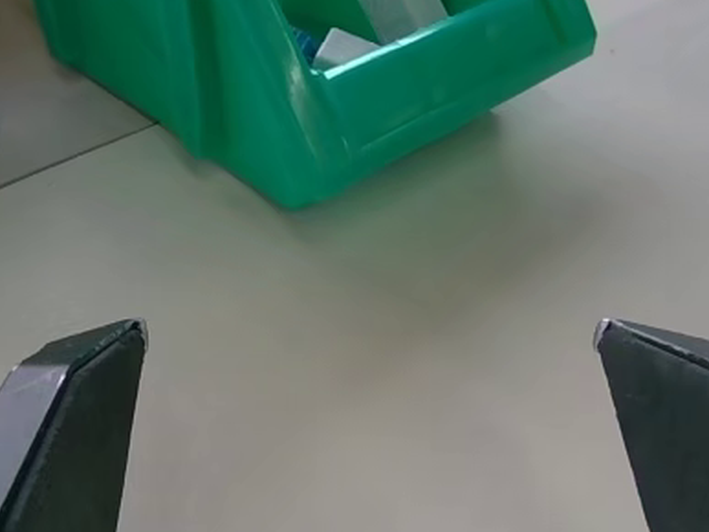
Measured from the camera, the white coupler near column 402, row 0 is 0.242m away.
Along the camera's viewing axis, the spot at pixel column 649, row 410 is 0.093m out.
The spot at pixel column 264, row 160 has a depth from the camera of 0.204m.
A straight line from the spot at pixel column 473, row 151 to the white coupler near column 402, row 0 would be 0.054m long.
